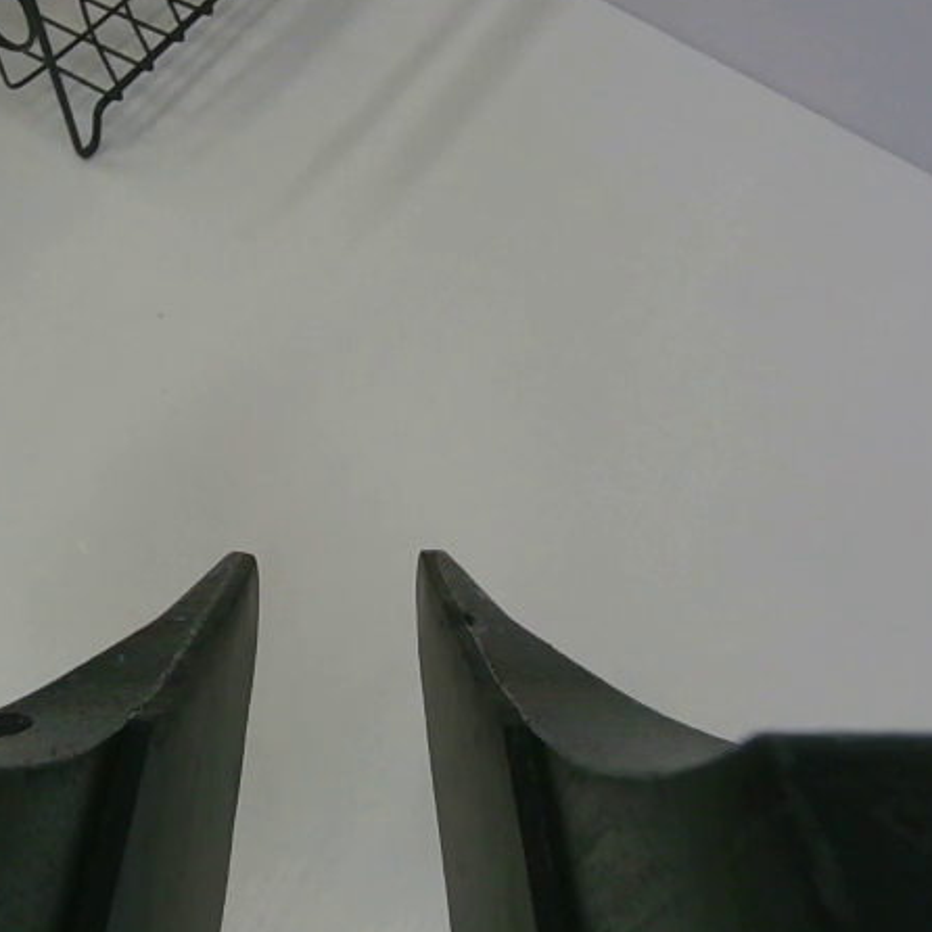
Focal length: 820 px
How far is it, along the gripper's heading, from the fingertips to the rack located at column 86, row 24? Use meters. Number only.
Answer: 0.397
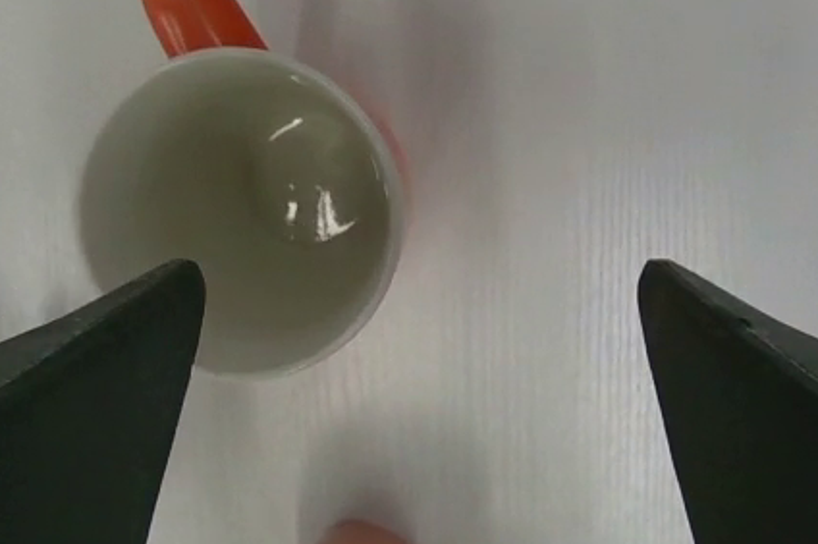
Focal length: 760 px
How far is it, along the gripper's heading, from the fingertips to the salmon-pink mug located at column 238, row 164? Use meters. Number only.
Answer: 0.089
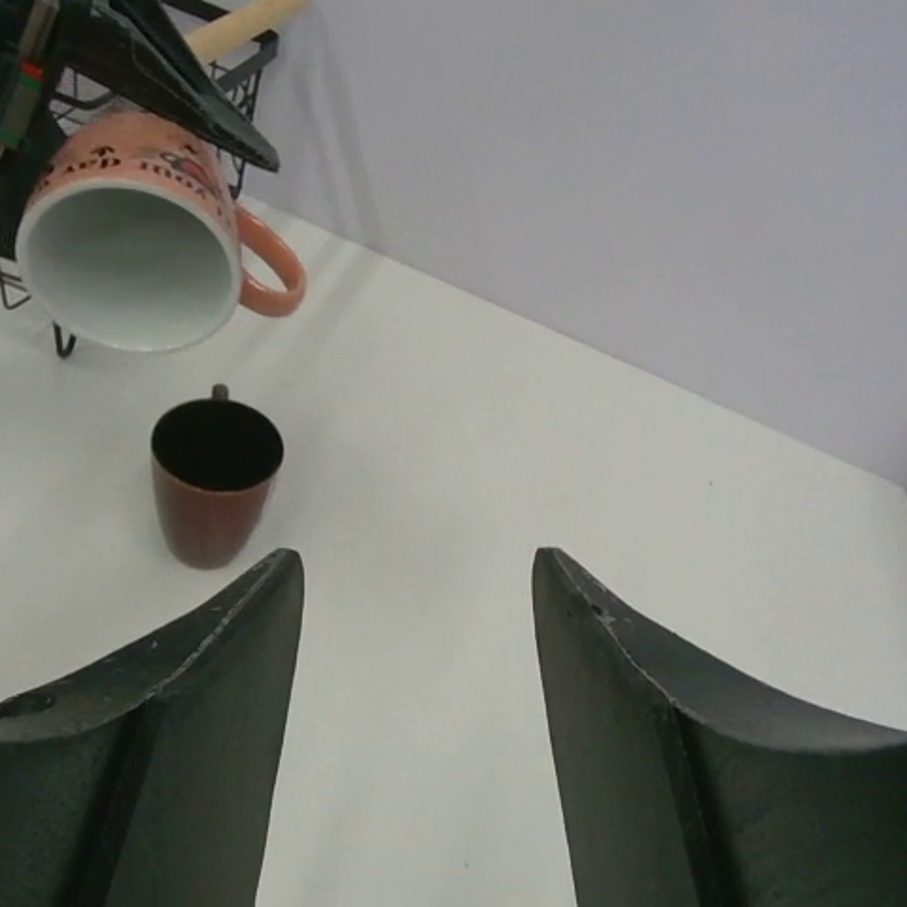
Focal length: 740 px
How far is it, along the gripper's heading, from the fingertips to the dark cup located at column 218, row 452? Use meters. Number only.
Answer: 0.189
